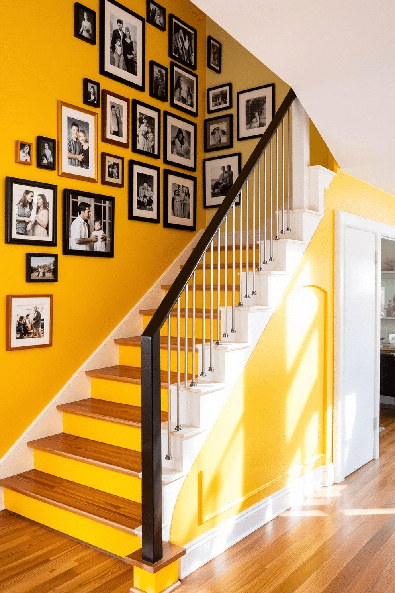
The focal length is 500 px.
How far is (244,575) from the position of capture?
258cm

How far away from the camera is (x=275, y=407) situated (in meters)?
3.35

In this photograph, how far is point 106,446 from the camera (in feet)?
10.5

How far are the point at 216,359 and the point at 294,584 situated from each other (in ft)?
3.97

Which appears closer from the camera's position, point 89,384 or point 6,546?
point 6,546

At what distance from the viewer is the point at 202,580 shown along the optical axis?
252 cm

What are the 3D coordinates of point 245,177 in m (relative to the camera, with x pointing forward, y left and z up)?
(3.01, -0.29, 0.71)

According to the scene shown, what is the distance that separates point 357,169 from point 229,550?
2935mm

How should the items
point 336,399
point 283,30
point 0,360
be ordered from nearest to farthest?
point 283,30 → point 0,360 → point 336,399

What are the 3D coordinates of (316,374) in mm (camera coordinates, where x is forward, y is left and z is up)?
(3816, -905, -594)

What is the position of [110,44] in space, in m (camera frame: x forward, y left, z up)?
(4.00, 0.69, 2.00)

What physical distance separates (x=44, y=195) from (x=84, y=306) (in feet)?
2.83

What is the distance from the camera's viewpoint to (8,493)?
10.5 feet

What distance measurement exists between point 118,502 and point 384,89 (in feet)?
9.33

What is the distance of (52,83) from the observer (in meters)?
3.54

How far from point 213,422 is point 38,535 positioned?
4.05 ft

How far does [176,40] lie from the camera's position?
470 centimetres

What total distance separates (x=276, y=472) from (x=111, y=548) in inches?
47.9

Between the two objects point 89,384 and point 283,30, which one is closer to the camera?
point 283,30

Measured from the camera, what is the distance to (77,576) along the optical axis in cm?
250

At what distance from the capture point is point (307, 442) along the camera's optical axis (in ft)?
12.3

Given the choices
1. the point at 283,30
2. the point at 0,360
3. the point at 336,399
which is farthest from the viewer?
the point at 336,399

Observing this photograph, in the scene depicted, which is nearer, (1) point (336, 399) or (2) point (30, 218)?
(2) point (30, 218)
